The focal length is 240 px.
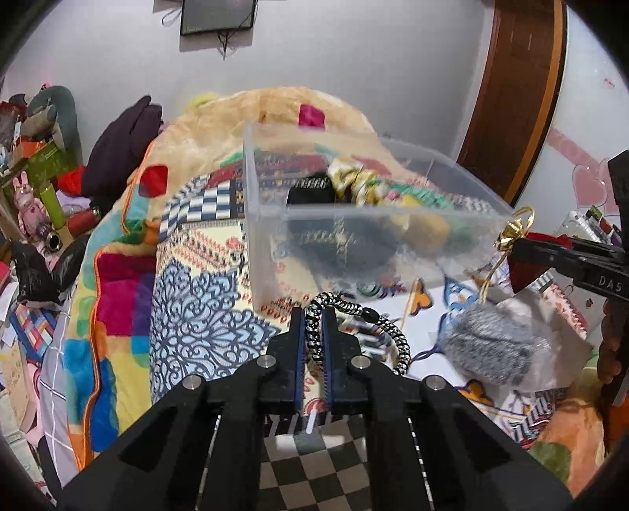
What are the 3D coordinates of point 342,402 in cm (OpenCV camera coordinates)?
(0.8, 4.5, 6.4)

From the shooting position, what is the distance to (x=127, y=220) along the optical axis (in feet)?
1.24

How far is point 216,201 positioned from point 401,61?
70.28 inches

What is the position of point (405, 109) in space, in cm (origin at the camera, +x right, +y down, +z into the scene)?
(69.7, -111.9, 153.2)

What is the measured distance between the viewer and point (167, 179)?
460 millimetres

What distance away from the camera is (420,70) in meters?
1.29

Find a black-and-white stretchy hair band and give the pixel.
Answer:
(355, 311)

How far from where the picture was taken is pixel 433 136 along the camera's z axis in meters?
1.78

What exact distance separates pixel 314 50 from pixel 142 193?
4.346ft

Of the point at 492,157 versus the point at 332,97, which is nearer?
the point at 332,97

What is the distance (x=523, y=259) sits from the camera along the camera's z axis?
14.3 centimetres

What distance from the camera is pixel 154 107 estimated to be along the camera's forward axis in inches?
23.44

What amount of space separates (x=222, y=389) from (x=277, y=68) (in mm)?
1558

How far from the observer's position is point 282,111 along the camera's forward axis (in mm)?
591

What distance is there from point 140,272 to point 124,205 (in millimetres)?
196

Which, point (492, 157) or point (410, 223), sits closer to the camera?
point (410, 223)

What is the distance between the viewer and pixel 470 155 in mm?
1773

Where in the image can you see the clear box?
(267,214)

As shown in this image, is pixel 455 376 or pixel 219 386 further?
pixel 455 376
